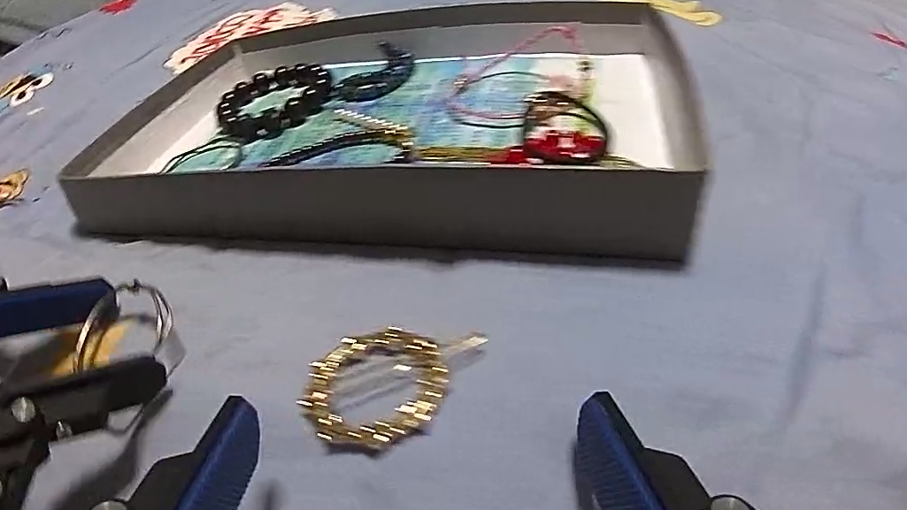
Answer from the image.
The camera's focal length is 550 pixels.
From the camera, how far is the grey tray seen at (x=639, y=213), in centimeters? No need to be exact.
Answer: About 16 cm.
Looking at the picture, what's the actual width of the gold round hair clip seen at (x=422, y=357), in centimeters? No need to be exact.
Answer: About 4 cm.
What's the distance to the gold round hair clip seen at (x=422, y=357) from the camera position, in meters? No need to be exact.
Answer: About 0.15 m.
